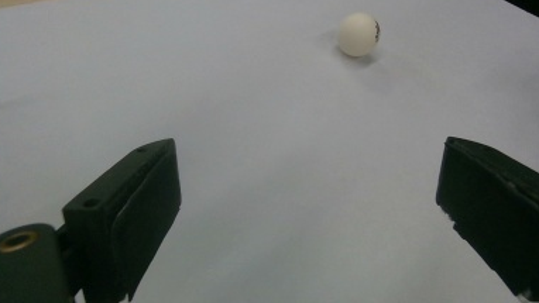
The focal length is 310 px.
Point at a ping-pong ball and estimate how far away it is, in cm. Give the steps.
Position in the image: (360, 27)
Endpoints: (358, 13), (358, 55)
Size in the image = 55 - 13 = 42 px
Real size: about 3.7 cm
Depth = focal length * real size / size in the image = 310 * 3.7 / 42 = 27.3 cm
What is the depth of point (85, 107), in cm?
21.8
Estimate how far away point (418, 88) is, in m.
0.285
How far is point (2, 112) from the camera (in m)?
0.206
